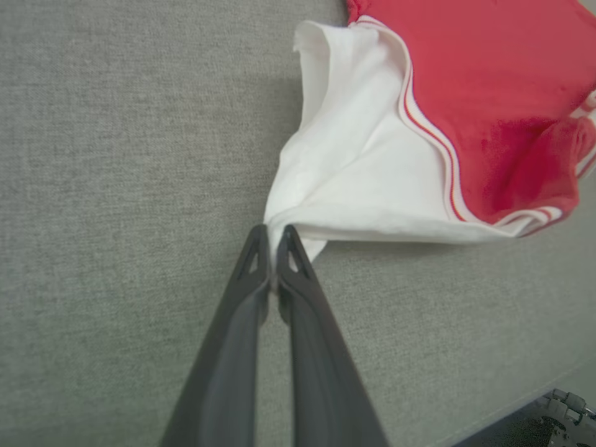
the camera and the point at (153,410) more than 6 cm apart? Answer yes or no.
Yes.
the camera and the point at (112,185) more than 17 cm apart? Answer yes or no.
No.
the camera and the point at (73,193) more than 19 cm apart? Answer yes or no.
No.
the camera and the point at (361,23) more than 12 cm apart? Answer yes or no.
Yes.
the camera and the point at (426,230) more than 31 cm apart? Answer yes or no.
No.
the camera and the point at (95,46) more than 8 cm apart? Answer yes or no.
Yes.
